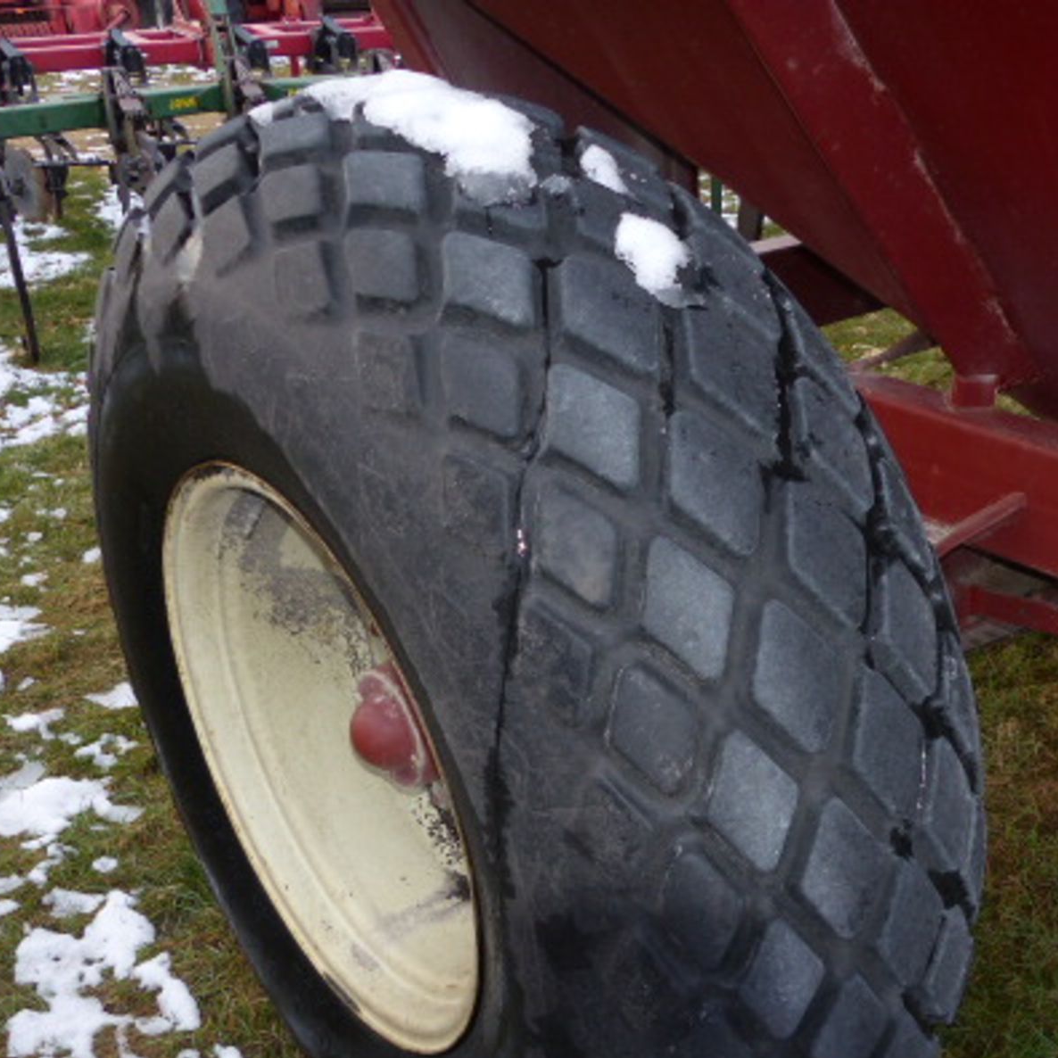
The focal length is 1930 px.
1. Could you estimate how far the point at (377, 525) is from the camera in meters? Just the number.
1.78
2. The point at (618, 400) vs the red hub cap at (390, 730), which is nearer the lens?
point at (618, 400)
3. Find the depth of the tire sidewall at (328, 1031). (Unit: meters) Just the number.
2.29
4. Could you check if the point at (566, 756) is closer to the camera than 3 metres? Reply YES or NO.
YES.
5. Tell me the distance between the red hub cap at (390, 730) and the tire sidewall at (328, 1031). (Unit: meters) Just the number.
0.42
